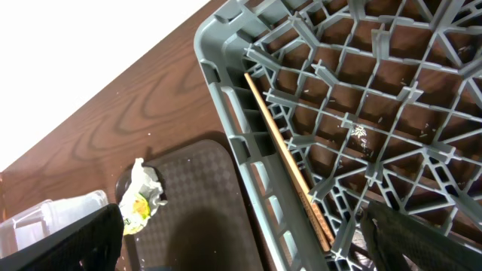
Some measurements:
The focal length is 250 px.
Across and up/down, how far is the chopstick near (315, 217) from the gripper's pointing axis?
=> Move 3.6in to the right and 5.6in down.
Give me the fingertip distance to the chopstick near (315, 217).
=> My estimate: 9.0in.
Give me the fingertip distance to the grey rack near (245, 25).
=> My estimate: 10.4in.
